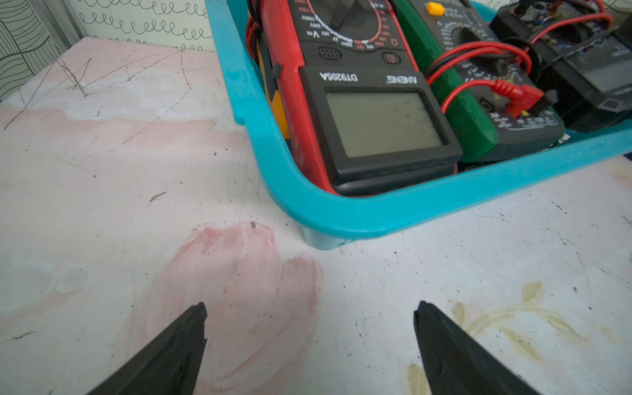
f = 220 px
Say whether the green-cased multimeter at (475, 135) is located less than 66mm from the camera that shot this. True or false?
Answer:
false
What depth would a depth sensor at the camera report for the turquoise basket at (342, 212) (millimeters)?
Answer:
71
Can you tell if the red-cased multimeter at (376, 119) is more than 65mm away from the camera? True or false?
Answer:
true
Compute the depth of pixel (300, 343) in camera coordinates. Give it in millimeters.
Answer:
138
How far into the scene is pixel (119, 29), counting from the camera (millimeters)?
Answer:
340
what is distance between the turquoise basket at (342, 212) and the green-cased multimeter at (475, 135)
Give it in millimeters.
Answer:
102
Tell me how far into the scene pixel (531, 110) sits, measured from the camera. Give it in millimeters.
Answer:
135
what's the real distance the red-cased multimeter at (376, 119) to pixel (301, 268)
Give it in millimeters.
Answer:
111
